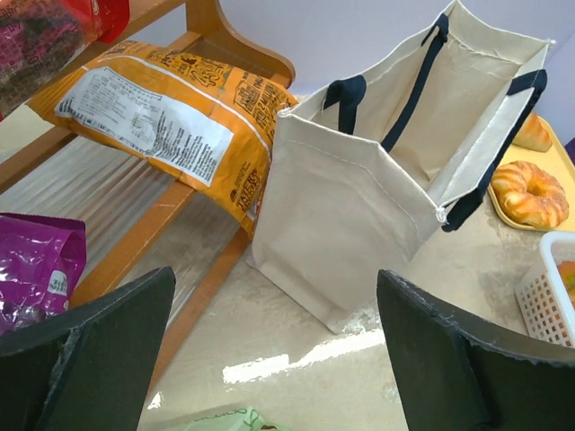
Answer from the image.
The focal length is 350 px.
[request] If this photo were printed on thin paper, held up to a light and viewed from the back, on which side would the orange-yellow snack packet at (190,112) be: left or right?
[reply] right
[request] If the picture were flipped upside down, would the purple packet at (42,249) be below the red snack packet at (45,33)?
[reply] no
[request] For someone facing the camera, would it be right to tell them the purple packet at (42,249) is on their right compared to the orange-yellow snack packet at (190,112)?
[reply] yes
[request] Does the red snack packet at (45,33) fail to be farther from the lens than the purple packet at (42,249)?
[reply] yes
